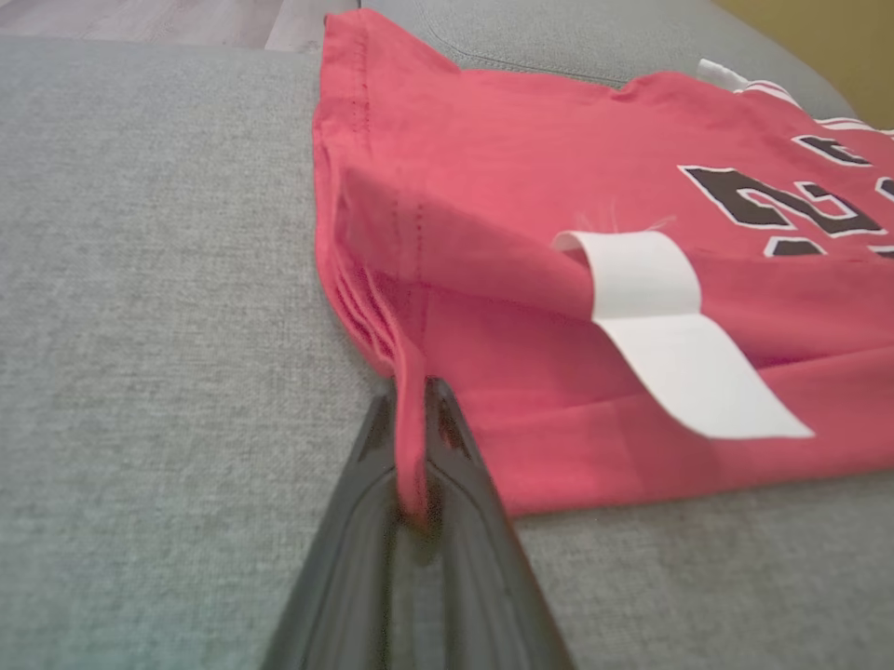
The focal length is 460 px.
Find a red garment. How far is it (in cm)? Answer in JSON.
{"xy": [476, 161], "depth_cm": 16.3}
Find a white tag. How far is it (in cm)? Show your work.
Pixel: (687, 361)
Endpoints: (599, 233), (747, 438)
Span in the image = √((747 − 599)² + (438 − 233)²) = 253 px
Actual span ≈ 5.2 cm
Depth = focal length × actual span / span in the image = 460 × 5.2 / 253 = 9.5 cm
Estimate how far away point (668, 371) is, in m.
0.088
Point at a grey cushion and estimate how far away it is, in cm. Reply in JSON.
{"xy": [596, 40], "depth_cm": 42.5}
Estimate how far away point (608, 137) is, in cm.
19.7
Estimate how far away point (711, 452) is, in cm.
9.9
